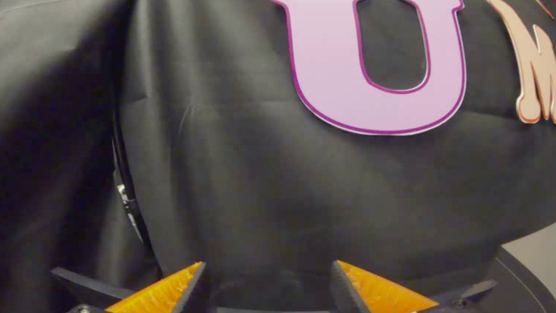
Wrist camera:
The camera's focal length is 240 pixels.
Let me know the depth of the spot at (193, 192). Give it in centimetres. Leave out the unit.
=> 35.1
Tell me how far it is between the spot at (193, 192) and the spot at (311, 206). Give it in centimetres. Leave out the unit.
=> 18.1
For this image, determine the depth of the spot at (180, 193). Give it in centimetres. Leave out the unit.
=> 33.7
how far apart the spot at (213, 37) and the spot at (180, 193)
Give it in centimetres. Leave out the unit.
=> 27.1
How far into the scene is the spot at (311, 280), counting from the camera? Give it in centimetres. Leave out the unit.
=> 35.8
